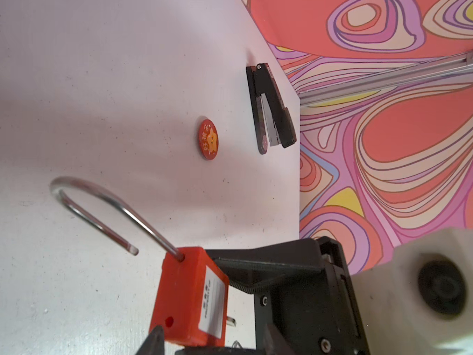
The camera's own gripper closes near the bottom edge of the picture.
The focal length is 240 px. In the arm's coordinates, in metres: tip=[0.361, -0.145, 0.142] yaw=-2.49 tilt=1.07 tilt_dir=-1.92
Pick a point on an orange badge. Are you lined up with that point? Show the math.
Orange badge: pixel (209, 139)
Spot straight below the gripper: (193, 335)
Offset right in the image ≈ 0.180 m
Offset up in the image ≈ 0.139 m
Image right, in the arm's axes = (cos(yaw), sin(yaw)) = (cos(-2.49), sin(-2.49)) = (-0.795, -0.606)
Image up, in the arm's axes = (-sin(yaw), cos(yaw)) = (0.606, -0.795)
Move = offset right × image right + offset up × image up = 0.180 × (-0.795, -0.606) + 0.139 × (0.606, -0.795) = (-0.059, -0.220) m
Target = tip + move = (0.361, -0.145) + (-0.059, -0.220) = (0.302, -0.365) m
Distance to move = √((-0.059)² + (-0.220)²) = 0.228 m
Lined up (within 0.02 m)? 0.228 ≥ 0.02, so no
